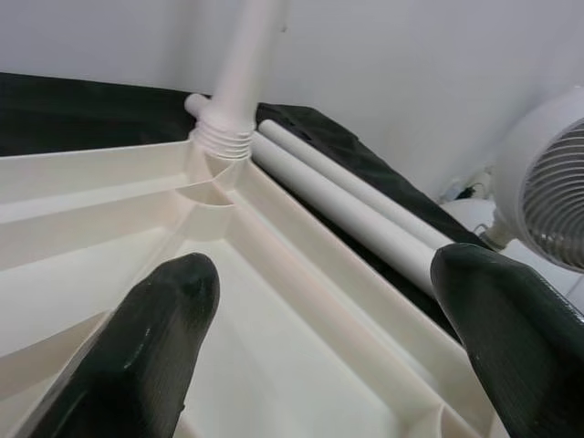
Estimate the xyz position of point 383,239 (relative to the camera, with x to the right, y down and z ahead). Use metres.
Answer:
(0.085, 0.017, 0.350)

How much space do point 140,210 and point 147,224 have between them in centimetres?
1.0

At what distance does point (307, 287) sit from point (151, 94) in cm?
28.8

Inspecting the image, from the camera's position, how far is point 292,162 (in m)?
0.382

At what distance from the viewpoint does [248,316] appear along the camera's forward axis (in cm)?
23.5

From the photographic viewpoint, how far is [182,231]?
245mm

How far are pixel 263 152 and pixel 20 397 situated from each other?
11.52 inches

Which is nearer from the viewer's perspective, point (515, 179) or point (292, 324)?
point (292, 324)

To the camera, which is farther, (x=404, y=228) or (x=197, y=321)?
(x=404, y=228)

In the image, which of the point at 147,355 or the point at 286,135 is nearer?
the point at 147,355

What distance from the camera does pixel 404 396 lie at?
224 millimetres

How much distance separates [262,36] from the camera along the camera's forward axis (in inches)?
9.56

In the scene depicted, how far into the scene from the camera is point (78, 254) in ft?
0.658

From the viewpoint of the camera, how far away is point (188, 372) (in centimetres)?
8.4

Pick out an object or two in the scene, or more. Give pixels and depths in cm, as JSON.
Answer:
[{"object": "white fan", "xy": [547, 182], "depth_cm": 54.1}]

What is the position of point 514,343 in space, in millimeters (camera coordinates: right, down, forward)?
(42, 23, 69)

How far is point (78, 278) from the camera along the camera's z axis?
0.191 m

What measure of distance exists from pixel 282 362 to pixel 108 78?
35.6cm
